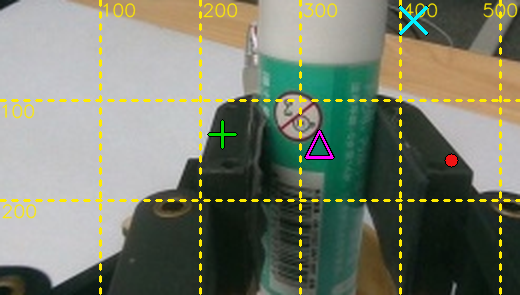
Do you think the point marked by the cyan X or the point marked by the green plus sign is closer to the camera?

the point marked by the green plus sign

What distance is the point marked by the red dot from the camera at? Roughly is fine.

~8 cm

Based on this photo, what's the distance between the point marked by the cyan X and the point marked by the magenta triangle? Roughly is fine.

~155 cm

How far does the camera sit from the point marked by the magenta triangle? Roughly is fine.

~9 cm

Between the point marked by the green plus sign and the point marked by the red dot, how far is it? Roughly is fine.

~4 cm

